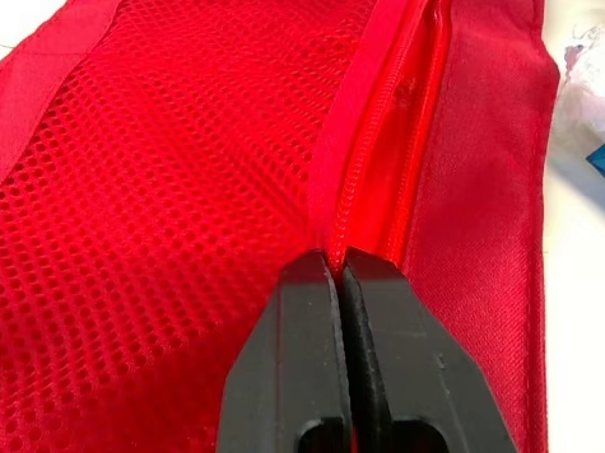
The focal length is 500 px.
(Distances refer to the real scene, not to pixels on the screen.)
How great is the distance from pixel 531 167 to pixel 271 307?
8.8cm

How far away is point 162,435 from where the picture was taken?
9.5 centimetres

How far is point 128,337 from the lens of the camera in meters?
0.104

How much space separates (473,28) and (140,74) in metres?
0.099

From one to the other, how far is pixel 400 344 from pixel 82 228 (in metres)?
0.085

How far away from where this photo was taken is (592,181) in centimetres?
13.1

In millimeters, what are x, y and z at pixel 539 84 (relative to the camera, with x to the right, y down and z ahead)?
(66, -40, 141)

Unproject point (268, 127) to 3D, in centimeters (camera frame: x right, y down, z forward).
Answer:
(-0.9, -2.5, 12.8)

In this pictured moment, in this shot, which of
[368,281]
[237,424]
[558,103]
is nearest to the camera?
[237,424]

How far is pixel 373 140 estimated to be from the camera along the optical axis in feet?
0.374

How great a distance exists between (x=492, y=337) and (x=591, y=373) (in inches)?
0.82

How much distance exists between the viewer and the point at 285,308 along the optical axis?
0.072 meters

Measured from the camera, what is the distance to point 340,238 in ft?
0.325

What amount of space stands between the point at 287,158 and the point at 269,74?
3.2cm

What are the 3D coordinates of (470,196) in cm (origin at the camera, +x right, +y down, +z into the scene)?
(4.1, -0.7, 12.3)

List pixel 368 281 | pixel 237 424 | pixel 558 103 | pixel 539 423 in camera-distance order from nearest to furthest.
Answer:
pixel 237 424 < pixel 368 281 < pixel 539 423 < pixel 558 103

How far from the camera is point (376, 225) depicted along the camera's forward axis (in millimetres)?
113

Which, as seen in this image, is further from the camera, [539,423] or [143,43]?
[143,43]

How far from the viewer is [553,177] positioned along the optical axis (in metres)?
0.130

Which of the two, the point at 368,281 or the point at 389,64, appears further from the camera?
the point at 389,64

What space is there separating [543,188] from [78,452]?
121 mm

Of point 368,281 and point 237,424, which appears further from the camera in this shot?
point 368,281

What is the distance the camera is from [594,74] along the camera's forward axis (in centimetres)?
12.9
